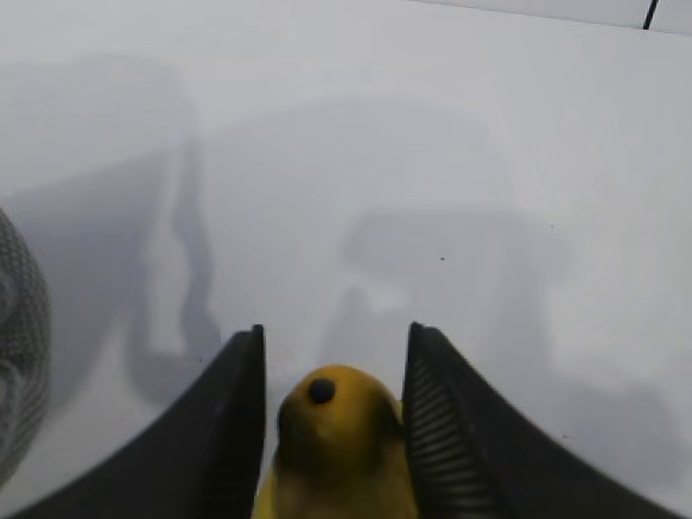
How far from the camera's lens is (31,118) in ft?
1.16

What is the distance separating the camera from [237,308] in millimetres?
244

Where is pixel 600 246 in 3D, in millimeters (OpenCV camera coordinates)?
(108, -6, 251)

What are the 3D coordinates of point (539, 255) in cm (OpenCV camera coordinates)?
(8.3, -0.2, 25.1)

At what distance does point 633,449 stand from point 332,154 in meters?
0.19

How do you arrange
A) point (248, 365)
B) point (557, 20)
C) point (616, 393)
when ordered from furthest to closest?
point (557, 20) → point (616, 393) → point (248, 365)

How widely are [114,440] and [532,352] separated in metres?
0.15

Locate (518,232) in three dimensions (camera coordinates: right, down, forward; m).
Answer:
(0.076, -0.012, 0.260)

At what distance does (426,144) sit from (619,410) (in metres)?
0.16

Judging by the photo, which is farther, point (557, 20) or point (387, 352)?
point (557, 20)

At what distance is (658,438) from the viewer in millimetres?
196

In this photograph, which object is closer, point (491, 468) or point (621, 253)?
point (491, 468)

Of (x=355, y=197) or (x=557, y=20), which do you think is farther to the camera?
(x=557, y=20)

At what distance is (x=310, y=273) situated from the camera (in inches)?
9.98

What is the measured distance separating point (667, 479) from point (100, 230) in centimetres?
25.4

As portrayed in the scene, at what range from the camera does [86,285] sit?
25.9cm

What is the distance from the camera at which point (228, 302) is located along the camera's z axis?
0.25m

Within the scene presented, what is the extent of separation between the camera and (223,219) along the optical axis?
11.02 inches

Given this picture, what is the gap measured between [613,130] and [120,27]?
1.094 ft

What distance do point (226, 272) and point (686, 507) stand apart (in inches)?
7.39

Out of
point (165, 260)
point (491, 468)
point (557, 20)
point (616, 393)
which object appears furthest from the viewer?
point (557, 20)

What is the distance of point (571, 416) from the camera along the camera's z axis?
20.3 centimetres

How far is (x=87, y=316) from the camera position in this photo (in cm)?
24.6
